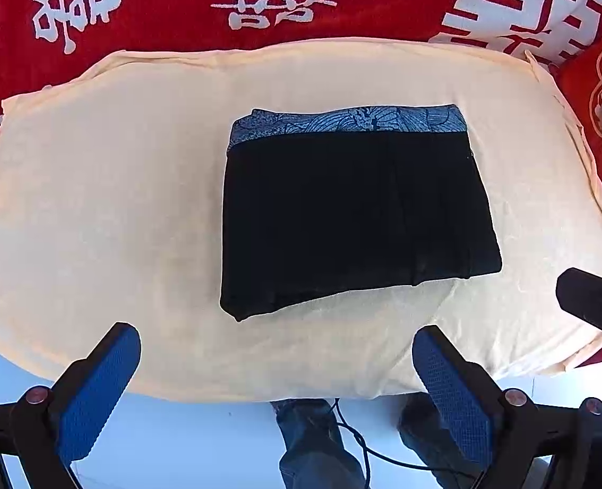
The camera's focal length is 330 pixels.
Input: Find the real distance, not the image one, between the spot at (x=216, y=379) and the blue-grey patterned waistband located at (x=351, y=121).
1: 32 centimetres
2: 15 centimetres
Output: 1
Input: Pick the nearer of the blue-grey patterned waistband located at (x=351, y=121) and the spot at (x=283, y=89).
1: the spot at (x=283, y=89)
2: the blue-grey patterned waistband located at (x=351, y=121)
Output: 2
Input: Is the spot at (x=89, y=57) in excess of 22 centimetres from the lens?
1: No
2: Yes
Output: 2
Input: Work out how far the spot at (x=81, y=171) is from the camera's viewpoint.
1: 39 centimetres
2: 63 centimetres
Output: 1
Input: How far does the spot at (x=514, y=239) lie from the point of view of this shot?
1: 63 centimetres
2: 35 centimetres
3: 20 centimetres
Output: 2
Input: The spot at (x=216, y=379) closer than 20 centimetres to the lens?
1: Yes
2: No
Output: 2
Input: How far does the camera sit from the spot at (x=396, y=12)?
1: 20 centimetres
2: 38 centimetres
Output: 2
